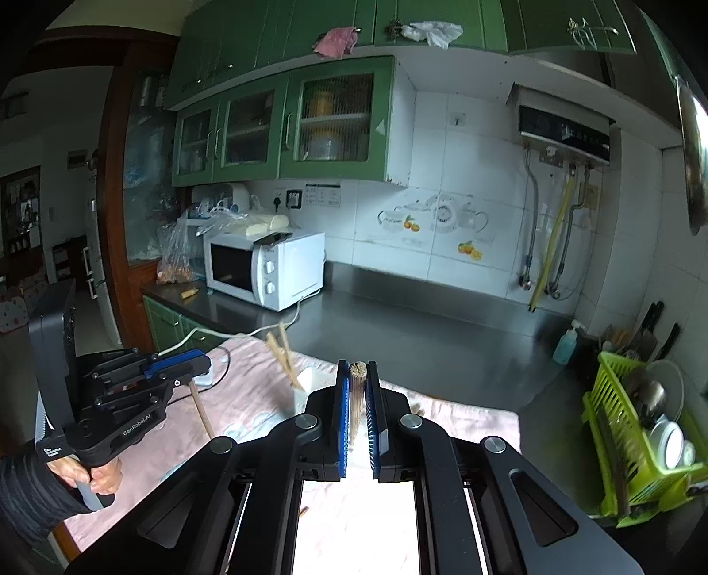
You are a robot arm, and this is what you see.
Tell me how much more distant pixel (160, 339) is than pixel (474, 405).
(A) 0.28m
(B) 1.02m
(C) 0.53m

C

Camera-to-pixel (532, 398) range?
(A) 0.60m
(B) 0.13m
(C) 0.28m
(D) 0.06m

A

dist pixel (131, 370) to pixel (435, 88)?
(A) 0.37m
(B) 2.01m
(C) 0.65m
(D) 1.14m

D

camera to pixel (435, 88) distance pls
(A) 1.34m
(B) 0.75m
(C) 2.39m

B

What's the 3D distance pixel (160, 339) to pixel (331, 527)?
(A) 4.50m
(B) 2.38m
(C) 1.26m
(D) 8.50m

C

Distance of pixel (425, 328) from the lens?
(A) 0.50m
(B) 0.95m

B

